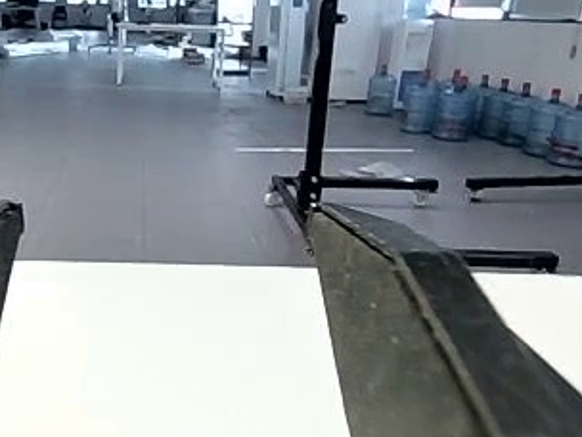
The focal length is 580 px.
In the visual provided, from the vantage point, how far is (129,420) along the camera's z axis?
1.064ft

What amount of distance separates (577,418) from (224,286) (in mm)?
432

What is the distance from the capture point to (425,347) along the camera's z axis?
0.220 feet

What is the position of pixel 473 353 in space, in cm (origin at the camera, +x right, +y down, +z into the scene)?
(1.8, 1.3, 6.4)

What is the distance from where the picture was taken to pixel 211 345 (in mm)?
403

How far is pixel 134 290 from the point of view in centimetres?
46.0

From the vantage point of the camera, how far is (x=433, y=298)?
0.07 metres

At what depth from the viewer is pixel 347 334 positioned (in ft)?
0.29

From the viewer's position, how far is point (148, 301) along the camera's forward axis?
447 mm

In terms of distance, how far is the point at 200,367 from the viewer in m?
0.38

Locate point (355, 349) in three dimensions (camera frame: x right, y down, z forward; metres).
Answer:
(0.008, 0.018, 0.085)

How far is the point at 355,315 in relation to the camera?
8.5 cm

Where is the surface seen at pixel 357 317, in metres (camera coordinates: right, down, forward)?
(0.009, 0.013, 0.084)
